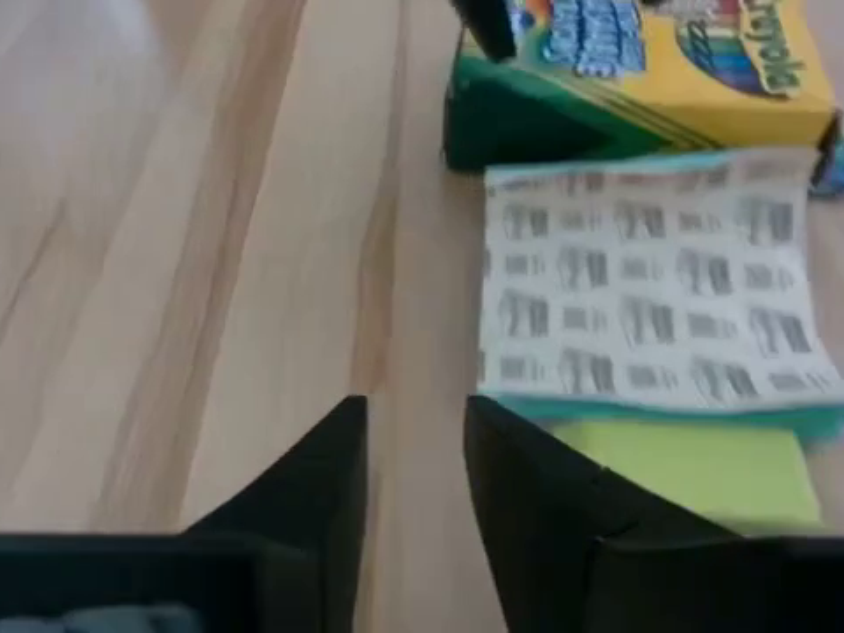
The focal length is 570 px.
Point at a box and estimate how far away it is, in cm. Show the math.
Location: (691, 76)
Edge pixels: (448, 87), (822, 70)
Apparent size = √((822 − 448)² + (87 − 70)²) = 374 px
True size ≈ 10.0 cm
Distance from the camera = focal length × true size / apparent size = 570 × 10.0 / 374 = 15.2 cm
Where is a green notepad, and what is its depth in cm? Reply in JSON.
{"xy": [721, 468], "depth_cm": 12.5}
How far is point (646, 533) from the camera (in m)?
0.057
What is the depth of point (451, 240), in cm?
17.0
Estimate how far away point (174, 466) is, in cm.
14.2
